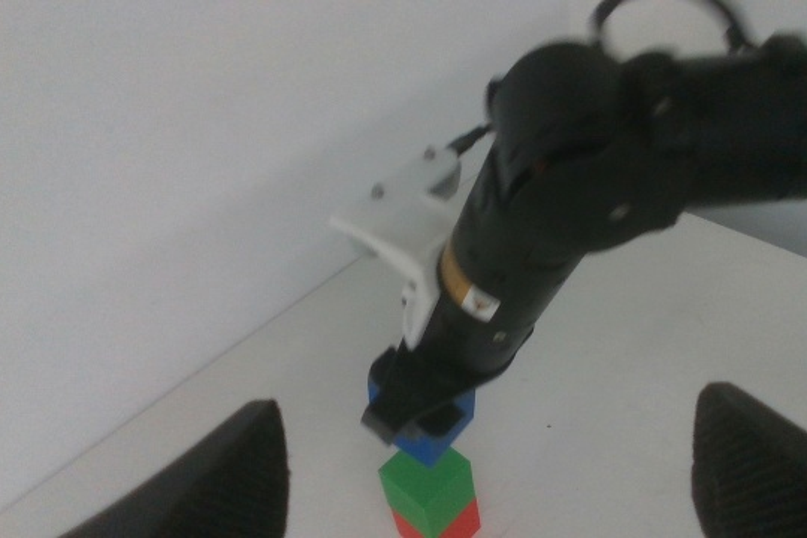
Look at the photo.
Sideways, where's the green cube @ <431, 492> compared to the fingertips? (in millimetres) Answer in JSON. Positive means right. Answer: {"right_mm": -34}
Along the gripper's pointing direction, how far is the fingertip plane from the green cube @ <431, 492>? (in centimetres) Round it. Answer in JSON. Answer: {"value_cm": 30}
